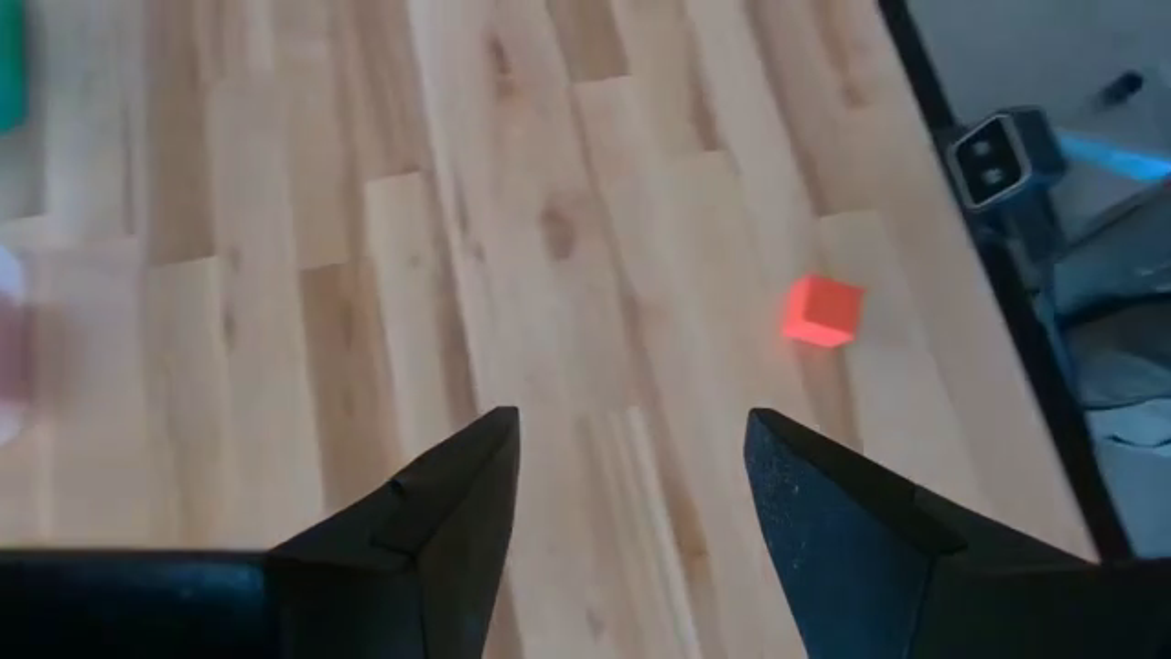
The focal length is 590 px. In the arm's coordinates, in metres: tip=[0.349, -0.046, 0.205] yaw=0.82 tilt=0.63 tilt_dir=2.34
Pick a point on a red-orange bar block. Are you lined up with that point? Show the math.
Red-orange bar block: pixel (824, 308)
Going straight down, the gripper lands at: (597, 481)
Offset right in the picture ≈ 0.120 m
Offset up in the picture ≈ 0.088 m
Picture right, in the arm's axes = (cos(yaw), sin(yaw)) = (cos(0.82), sin(0.82)) = (0.682, 0.731)
Picture up, in the arm's axes = (-sin(yaw), cos(yaw)) = (-0.731, 0.682)
Move = offset right · picture right + offset up · picture up = 0.120 · (0.682, 0.731) + 0.088 · (-0.731, 0.682) = (0.018, 0.148) m
Goal = tip + move = (0.349, -0.046) + (0.018, 0.148) = (0.367, 0.102) m
Distance to move = √(0.018² + 0.148²) = 0.149 m
Lined up (within 0.02 m)? 0.149 ≥ 0.02, so no
